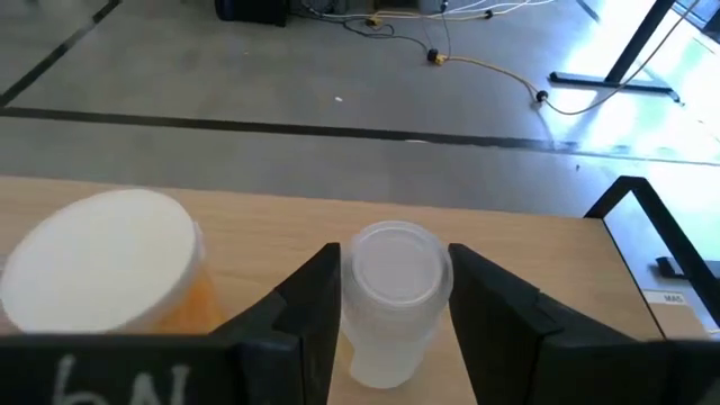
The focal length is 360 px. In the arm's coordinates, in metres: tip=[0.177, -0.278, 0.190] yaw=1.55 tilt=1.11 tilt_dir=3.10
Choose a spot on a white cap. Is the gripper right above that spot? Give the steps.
White cap: pixel (98, 275)
Spot straight below the gripper: (393, 261)
Offset right in the picture: about -0.077 m
Offset up in the picture: about -0.013 m
Picture right, in the arm's axes = (cos(yaw), sin(yaw)) = (cos(1.55), sin(1.55)) = (0.021, 1.000)
Picture up, in the arm's axes = (-sin(yaw), cos(yaw)) = (-1.000, 0.021)
Move = offset right * picture right + offset up * picture up = -0.077 * (0.021, 1.000) + (-0.013) * (-1.000, 0.021) = (0.011, -0.077) m
New position = tip + move = (0.177, -0.278) + (0.011, -0.077) = (0.188, -0.355) m
Distance to move = sqrt(0.011^2 + (-0.077)^2) = 0.078 m
Lined up (within 0.02 m)? 0.078 >= 0.02, so no
